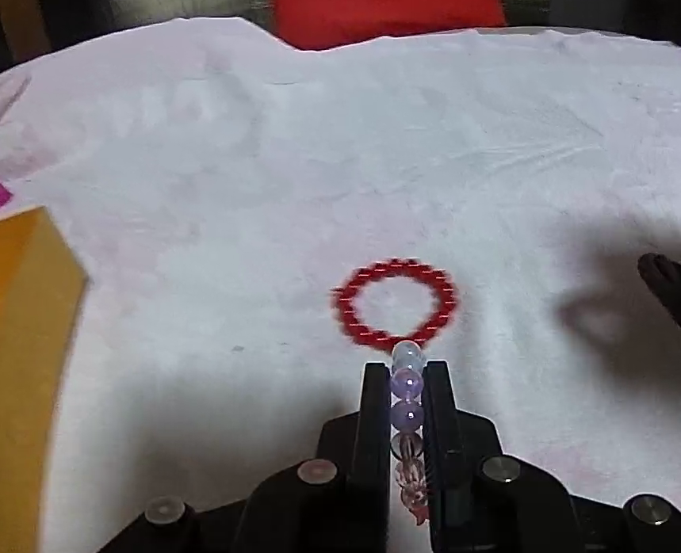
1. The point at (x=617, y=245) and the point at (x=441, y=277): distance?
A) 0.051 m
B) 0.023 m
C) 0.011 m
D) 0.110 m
D) 0.110 m
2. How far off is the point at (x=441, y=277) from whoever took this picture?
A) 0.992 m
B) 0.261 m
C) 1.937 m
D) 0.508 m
B) 0.261 m
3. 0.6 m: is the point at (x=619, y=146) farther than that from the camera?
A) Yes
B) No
B) No
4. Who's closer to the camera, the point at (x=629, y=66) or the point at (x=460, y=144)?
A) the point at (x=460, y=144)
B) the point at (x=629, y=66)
A) the point at (x=460, y=144)
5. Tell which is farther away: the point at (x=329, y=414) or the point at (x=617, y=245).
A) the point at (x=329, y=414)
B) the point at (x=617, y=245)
B) the point at (x=617, y=245)
